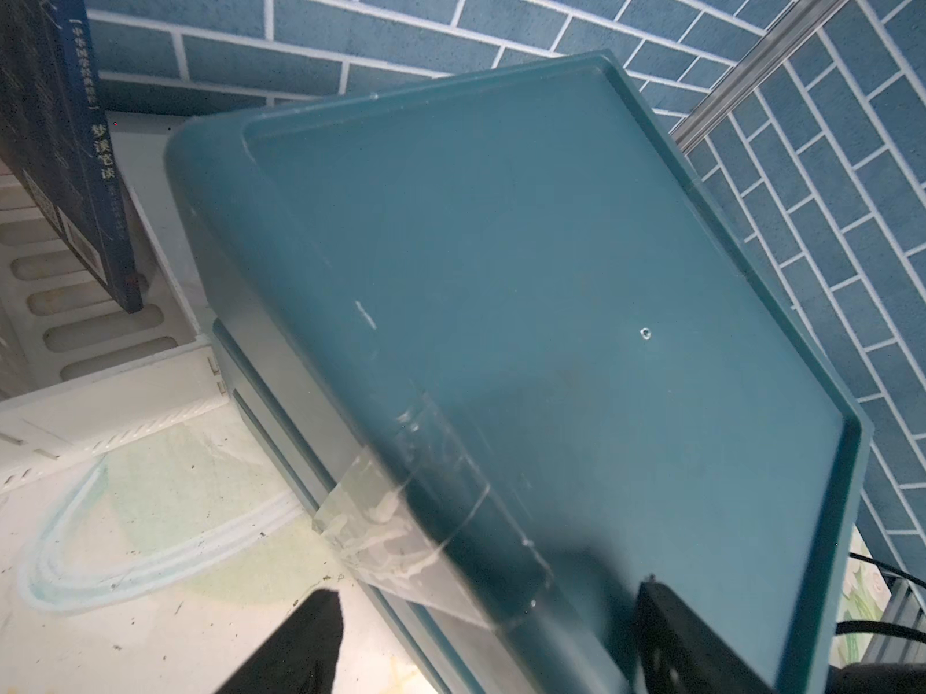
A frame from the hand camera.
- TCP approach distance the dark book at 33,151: 16 cm
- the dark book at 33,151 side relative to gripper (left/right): left
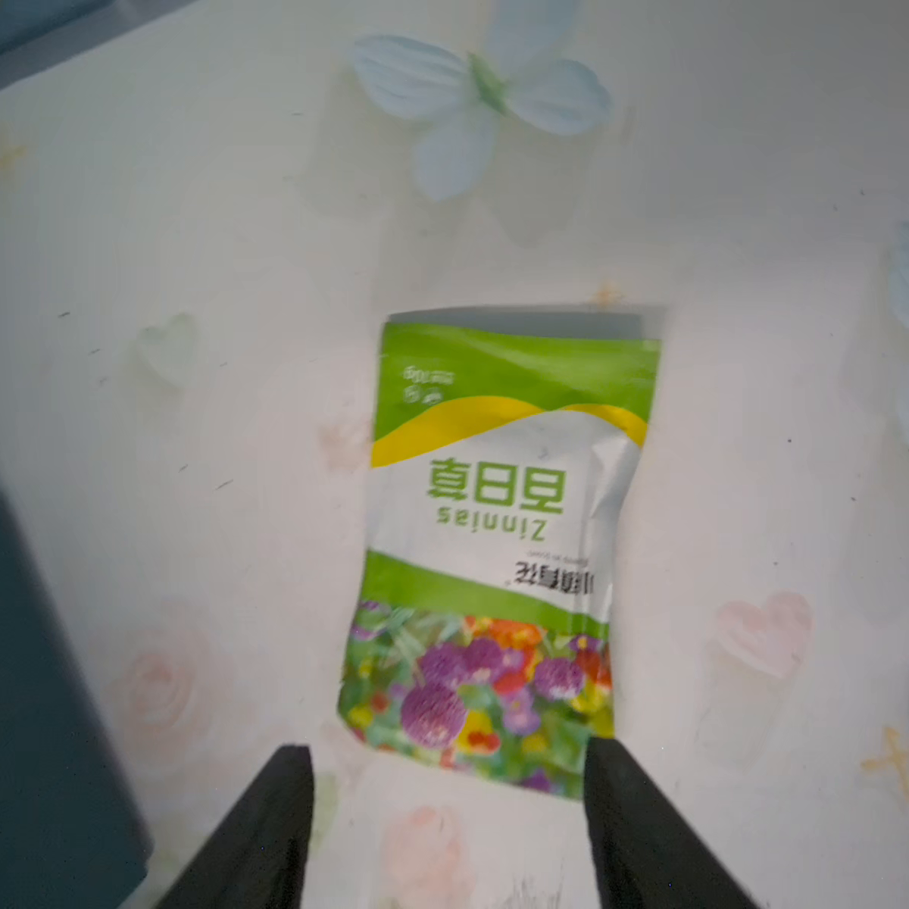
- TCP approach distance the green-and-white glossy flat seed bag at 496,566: 12 cm
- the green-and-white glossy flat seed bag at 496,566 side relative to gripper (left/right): right
